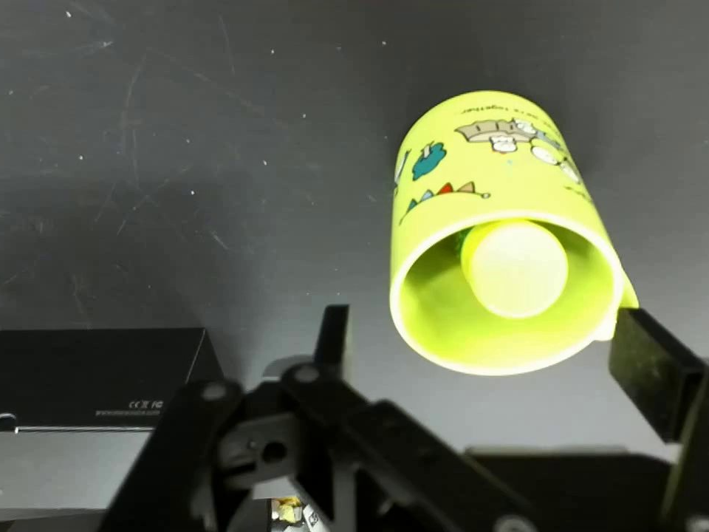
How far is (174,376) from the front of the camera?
34.3cm

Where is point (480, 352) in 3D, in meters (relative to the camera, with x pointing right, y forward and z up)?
(0.055, 0.232, -0.037)

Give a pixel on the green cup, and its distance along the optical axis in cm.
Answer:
(501, 181), 18.9 cm

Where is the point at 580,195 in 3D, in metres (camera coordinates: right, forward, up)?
(0.084, 0.197, 0.026)

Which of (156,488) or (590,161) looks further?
(590,161)

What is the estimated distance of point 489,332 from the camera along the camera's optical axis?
23.7 cm

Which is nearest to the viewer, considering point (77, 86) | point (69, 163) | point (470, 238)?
point (470, 238)

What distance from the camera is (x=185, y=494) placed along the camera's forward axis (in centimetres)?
8.5

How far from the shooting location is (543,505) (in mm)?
82

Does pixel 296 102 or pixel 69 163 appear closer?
pixel 296 102

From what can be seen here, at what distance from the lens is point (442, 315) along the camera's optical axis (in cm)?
24.0

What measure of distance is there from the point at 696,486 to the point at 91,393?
33.8cm

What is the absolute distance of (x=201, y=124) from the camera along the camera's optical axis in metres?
0.274

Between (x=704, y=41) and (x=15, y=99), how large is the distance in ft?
1.049

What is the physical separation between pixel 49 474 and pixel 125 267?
0.143 metres

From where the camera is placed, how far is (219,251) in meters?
0.328

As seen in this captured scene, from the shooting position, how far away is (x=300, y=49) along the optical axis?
9.68 inches

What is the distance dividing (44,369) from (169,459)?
0.313 metres
